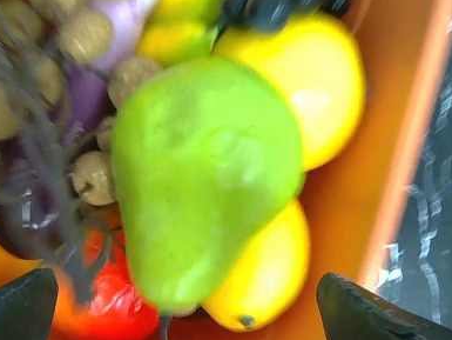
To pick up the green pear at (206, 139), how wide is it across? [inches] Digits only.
3.0

